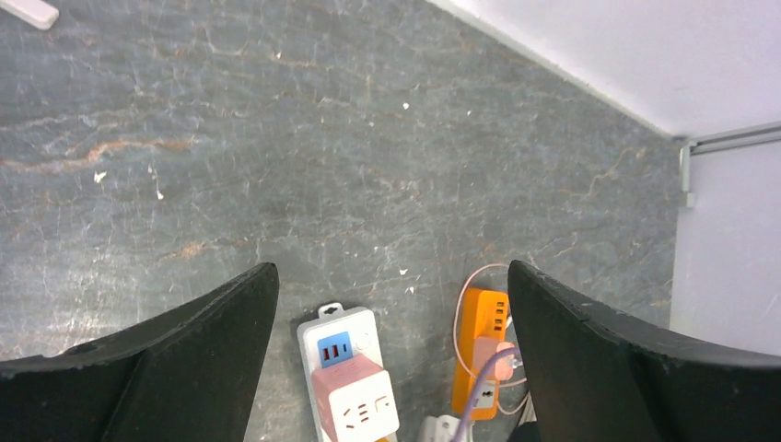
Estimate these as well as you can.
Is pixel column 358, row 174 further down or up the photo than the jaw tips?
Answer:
Up.
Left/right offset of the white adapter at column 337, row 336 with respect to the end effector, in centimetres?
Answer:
Left 5.6cm.
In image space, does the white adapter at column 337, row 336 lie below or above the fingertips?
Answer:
Below.
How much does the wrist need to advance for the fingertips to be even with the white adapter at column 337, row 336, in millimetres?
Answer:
83mm.
